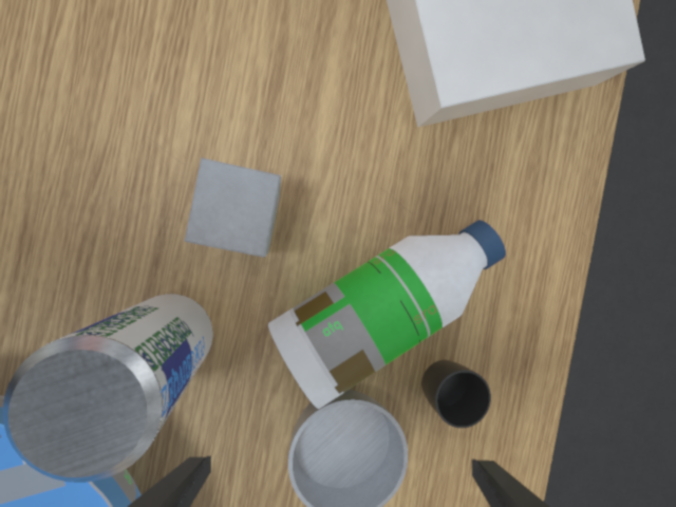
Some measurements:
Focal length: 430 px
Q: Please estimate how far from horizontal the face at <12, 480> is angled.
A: 0 degrees
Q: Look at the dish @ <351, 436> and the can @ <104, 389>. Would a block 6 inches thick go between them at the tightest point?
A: no
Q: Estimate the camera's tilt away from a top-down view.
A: 8 degrees
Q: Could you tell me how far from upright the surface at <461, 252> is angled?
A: 53 degrees
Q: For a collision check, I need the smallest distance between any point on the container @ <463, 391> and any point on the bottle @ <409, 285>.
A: 1 inch
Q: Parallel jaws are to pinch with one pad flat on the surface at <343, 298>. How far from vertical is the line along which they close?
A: 49 degrees
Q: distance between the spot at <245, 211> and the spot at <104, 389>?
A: 4 inches
